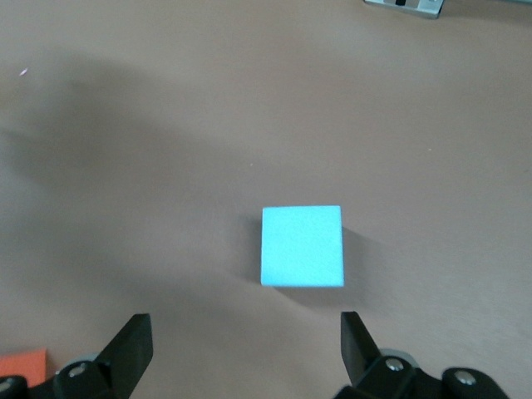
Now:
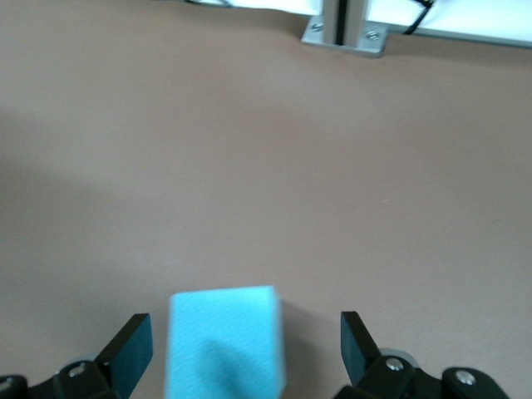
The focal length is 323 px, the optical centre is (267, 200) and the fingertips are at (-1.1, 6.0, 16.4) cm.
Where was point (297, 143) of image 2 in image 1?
[355, 95]
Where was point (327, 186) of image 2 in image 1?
[380, 135]
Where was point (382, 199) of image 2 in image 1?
[427, 148]
